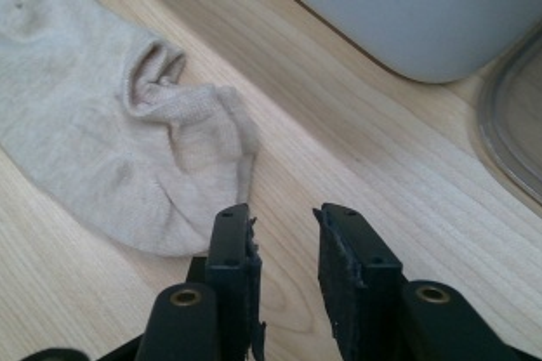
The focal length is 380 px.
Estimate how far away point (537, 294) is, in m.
0.143
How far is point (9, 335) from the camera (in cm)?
15.5
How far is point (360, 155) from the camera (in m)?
0.161
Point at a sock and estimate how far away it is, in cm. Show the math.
Location: (132, 143)
Edges: (26, 175), (140, 28)
Span in pixels = √((140 − 26)² + (175 − 28)²) = 186 px
Physical span ≈ 8.8 cm
Depth = focal length × physical span ÷ span in pixels = 380 × 8.8 ÷ 186 = 18.0 cm
